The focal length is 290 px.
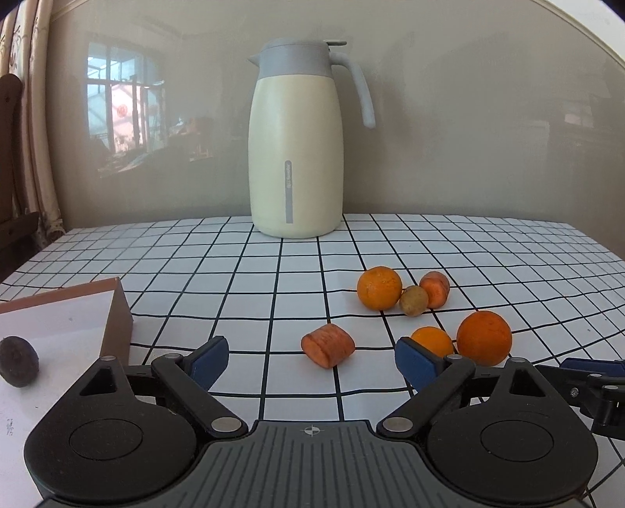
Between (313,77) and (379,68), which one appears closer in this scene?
(313,77)

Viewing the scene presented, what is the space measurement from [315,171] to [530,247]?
348 mm

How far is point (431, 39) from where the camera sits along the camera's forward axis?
36.0cm

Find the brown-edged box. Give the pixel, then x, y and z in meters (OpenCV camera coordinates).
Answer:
(119, 312), at (-0.145, 0.032, 0.184)

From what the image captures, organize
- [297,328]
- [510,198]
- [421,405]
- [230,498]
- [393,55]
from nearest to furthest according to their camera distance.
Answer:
[230,498], [421,405], [297,328], [393,55], [510,198]

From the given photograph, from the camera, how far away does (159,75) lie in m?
0.378

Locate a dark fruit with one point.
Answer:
(18, 366)

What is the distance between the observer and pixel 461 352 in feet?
0.587

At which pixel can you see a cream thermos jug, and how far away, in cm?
(297, 140), 32.4 cm

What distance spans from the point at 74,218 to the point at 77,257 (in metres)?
0.243

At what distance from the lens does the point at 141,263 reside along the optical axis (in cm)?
32.0

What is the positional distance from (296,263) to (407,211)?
28.4cm

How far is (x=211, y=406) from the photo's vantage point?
0.219ft

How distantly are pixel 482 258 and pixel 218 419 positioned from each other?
0.366m

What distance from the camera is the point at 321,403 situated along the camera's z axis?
16.3 centimetres

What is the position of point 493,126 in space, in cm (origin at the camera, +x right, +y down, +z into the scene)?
(34.5, -27.6, 43.1)

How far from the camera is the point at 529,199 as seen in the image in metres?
0.495

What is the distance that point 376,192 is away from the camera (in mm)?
492

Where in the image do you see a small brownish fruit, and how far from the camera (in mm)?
[413, 300], 226 mm

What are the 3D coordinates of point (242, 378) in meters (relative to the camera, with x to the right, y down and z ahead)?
(-0.046, 0.071, 0.179)
